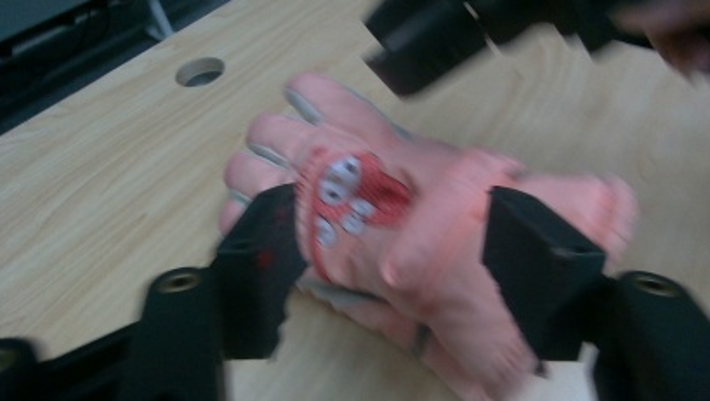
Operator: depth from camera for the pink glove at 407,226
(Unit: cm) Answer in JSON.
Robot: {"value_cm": 14.9}
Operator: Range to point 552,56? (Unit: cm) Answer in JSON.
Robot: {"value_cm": 35.4}
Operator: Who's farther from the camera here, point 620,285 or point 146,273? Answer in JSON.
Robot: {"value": "point 146,273"}
